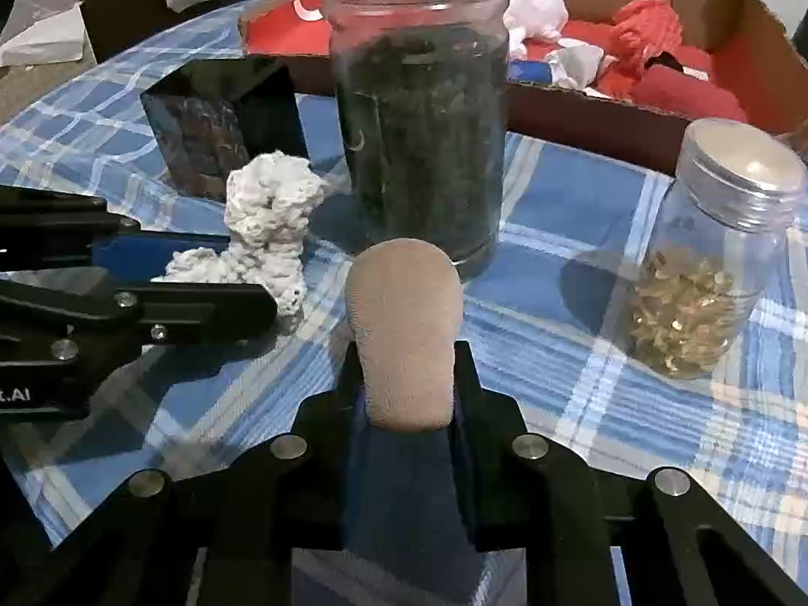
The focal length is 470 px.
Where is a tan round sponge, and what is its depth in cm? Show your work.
Position in the image: (401, 288)
Opposite edges: (354, 335), (457, 335)
Size in the image = 457 − 354 = 103 px
Actual size ≈ 2.4 cm
Depth = focal length × actual size / size in the image = 470 × 2.4 / 103 = 11.0 cm
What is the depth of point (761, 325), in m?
0.145
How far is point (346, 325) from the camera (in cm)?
16.6
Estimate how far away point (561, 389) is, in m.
0.140
